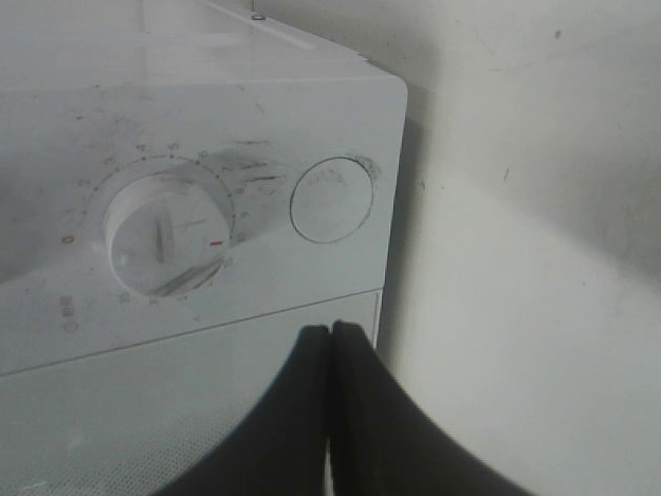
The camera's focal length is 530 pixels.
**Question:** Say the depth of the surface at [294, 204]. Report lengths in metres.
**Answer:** 0.196 metres

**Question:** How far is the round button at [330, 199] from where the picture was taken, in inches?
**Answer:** 7.9 inches

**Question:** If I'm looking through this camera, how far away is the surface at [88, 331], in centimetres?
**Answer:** 18.4 centimetres

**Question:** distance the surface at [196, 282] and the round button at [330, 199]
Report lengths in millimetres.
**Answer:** 60 millimetres

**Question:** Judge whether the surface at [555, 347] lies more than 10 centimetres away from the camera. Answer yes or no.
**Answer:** yes

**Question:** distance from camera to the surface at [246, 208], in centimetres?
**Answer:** 18.8 centimetres

